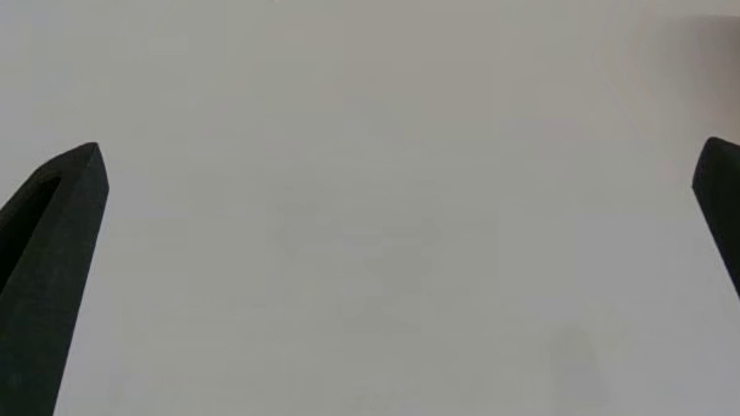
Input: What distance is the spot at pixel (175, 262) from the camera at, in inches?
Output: 13.5 in from the camera.
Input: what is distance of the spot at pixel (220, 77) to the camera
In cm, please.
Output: That's 43.9 cm.
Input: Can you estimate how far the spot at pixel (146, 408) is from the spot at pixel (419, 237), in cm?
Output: About 14.1 cm apart.
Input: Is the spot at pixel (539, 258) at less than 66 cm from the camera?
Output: yes
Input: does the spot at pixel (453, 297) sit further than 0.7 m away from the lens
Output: no
